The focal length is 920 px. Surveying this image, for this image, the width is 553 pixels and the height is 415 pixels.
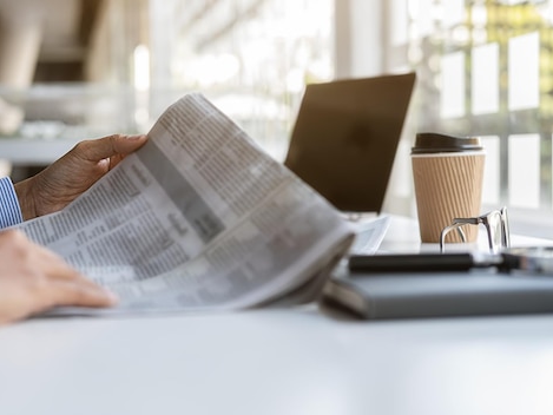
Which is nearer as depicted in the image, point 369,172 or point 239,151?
point 239,151

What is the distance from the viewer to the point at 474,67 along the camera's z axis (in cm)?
200

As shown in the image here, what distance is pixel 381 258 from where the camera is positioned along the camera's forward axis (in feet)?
2.19

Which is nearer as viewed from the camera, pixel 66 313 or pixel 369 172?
pixel 66 313

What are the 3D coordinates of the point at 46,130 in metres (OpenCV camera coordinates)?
(-1.02, -0.34, 4.07)

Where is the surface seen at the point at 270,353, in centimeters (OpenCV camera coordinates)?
(0, 8, 52)

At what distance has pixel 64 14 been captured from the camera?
1058 centimetres

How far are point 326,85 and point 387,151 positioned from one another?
0.35m

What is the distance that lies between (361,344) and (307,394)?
0.36 ft

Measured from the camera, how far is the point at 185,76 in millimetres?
5851

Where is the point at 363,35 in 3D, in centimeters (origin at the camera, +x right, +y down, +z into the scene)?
(26, -50, 270)

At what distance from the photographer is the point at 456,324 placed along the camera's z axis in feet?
1.95

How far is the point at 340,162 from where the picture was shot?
5.68 ft

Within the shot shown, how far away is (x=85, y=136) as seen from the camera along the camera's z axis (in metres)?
3.90

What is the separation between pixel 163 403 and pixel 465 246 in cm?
72

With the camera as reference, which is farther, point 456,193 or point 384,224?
point 456,193

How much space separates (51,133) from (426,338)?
3640mm

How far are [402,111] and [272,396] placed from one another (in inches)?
47.1

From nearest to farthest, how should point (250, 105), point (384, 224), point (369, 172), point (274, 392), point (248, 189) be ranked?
1. point (274, 392)
2. point (248, 189)
3. point (384, 224)
4. point (369, 172)
5. point (250, 105)

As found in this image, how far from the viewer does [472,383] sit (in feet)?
1.50

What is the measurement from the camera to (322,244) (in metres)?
0.60

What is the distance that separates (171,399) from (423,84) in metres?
2.04

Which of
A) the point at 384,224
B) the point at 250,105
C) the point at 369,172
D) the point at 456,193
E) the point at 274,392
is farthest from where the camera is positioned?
the point at 250,105
